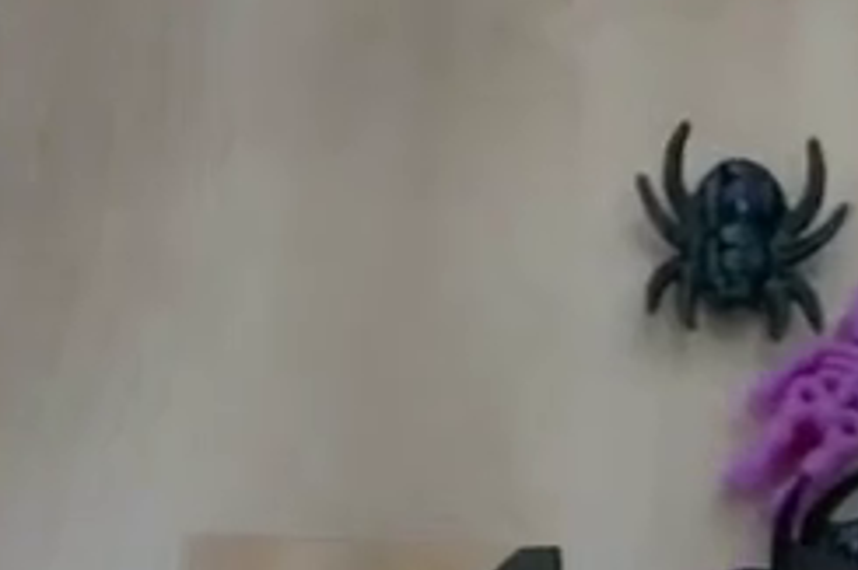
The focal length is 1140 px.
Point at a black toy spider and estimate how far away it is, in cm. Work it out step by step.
Position in the image: (744, 239)
Edge pixels: (654, 220), (827, 244)
Span in the image = √((827 - 654)² + (244 - 220)²) = 175 px
Actual span ≈ 2.3 cm
Distance from the camera = focal length × actual span / span in the image = 1140 × 2.3 / 175 = 15.0 cm
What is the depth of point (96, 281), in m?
0.14
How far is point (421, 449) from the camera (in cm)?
13.7
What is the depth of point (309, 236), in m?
0.15
